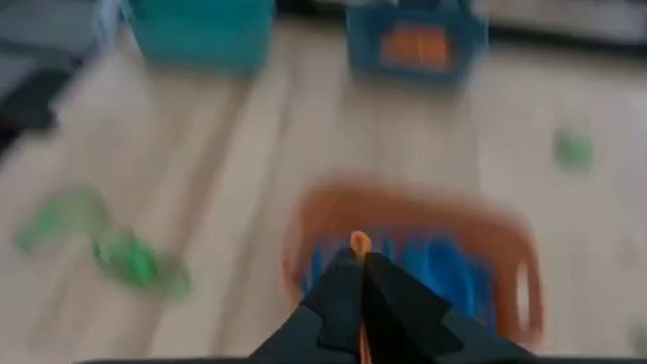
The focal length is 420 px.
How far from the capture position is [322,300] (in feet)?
0.247

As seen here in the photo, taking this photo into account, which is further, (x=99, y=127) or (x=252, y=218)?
(x=99, y=127)

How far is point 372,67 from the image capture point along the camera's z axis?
0.480m

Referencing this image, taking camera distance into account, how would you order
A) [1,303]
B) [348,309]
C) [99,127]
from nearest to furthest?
[348,309] → [1,303] → [99,127]

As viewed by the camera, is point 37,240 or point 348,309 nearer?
point 348,309

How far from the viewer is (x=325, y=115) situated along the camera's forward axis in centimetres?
44.1

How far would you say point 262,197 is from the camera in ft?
1.163

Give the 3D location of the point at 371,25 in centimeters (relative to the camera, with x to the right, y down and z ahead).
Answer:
(5.8, -19.2, 52.7)

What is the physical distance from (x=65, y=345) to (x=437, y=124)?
1.235 ft

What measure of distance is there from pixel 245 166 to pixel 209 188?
0.040m

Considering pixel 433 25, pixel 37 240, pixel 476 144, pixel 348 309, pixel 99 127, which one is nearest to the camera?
pixel 348 309

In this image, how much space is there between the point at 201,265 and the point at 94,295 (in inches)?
2.83

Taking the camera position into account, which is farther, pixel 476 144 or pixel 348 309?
pixel 476 144

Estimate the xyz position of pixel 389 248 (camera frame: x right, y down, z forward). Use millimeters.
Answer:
(47, 47, 300)

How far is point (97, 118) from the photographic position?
404mm

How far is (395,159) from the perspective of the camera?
40.3 centimetres

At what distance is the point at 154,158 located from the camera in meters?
0.374

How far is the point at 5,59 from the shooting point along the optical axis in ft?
5.954

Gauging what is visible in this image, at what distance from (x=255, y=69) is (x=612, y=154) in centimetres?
39.3

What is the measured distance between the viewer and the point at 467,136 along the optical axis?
17.31 inches

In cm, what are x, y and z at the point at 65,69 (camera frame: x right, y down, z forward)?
(-27.6, -12.0, 45.3)

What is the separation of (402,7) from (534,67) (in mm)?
191

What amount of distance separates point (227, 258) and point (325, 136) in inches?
6.48
